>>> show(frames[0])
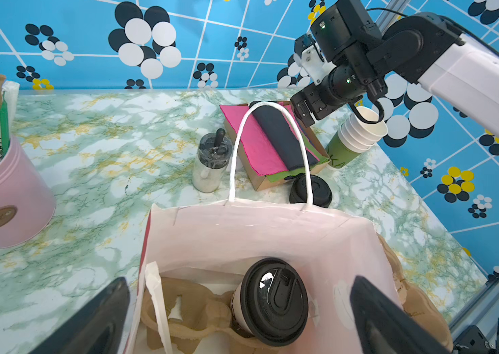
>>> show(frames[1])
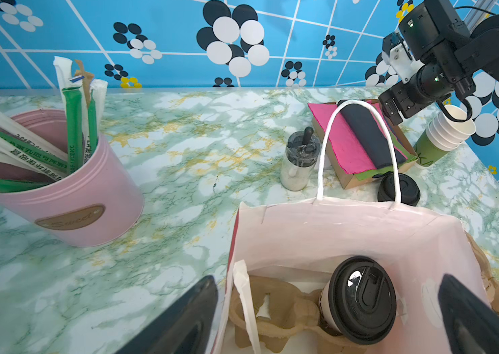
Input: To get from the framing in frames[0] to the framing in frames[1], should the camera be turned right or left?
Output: Left
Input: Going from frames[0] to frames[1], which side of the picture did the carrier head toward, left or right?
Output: Right
